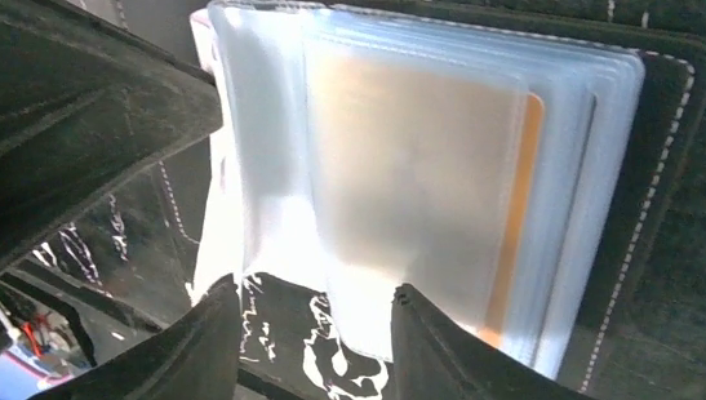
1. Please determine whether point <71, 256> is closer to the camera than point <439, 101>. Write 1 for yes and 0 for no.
0
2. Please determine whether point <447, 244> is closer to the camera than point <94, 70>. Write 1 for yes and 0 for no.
0
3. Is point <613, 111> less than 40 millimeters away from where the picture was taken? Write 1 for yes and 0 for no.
0
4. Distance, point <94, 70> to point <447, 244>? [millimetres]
around 91 millimeters
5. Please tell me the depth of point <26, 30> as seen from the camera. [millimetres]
around 103 millimeters
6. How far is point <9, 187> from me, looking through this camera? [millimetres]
around 119 millimeters
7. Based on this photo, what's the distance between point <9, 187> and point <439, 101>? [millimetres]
around 95 millimeters
